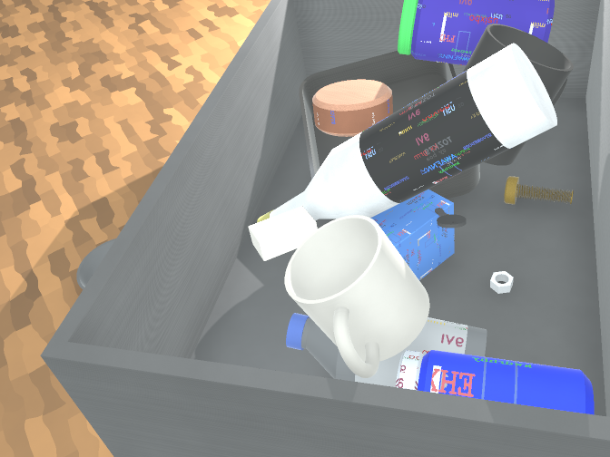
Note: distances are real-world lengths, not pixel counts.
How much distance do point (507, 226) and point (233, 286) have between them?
11.83 inches

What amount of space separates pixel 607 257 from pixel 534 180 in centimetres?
18.7

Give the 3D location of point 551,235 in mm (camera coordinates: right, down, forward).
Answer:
(256, 7, 679)

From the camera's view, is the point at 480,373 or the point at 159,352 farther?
the point at 159,352

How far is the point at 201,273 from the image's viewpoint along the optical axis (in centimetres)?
64.7

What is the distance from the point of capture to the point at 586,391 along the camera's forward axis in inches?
16.67

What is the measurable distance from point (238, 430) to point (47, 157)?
0.653 meters

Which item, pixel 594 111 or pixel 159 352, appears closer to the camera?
pixel 159 352

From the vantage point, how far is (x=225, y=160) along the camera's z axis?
68.5 cm

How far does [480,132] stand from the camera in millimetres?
527

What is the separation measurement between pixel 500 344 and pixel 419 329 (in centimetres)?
15.6

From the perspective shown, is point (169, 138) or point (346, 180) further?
point (169, 138)

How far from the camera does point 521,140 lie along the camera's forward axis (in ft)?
1.761

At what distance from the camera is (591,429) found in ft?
1.141

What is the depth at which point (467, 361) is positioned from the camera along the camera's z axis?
453 millimetres

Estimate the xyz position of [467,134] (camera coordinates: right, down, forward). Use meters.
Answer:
(0.133, -0.076, 0.531)

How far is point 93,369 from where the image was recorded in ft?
1.446
